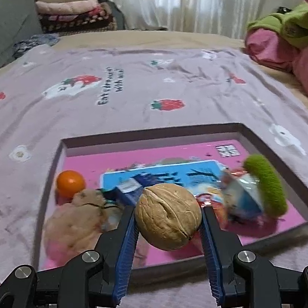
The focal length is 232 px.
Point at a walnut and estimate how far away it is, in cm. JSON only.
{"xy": [168, 217], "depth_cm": 10.2}
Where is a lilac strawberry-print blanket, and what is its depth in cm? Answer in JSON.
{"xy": [138, 90], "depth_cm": 55.1}
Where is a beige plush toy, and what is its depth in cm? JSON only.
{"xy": [80, 214], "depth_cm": 18.8}
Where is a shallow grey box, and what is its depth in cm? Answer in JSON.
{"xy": [306, 201], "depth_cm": 24.5}
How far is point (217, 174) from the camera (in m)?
0.32
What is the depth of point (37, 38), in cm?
115.0
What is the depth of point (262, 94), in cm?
58.4
